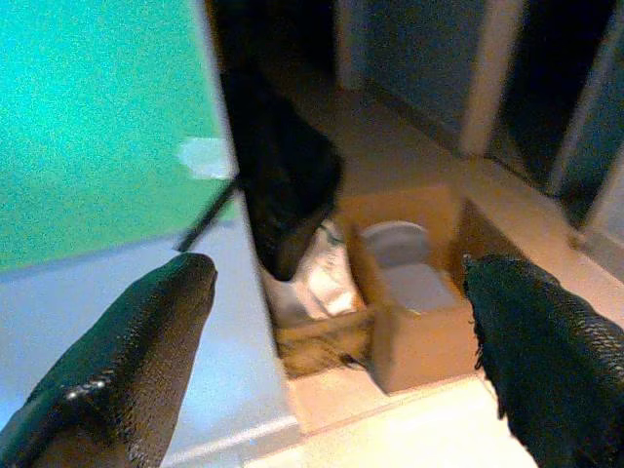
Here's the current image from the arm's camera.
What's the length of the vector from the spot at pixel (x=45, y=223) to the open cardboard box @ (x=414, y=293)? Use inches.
About 27.1 in, straight-line.
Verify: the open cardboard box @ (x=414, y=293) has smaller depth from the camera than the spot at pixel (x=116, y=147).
no
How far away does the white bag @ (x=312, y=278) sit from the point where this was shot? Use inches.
It's roughly 29.7 in from the lens.
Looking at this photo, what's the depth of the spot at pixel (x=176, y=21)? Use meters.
0.305 m or so.
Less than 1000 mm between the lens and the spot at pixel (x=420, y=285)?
yes
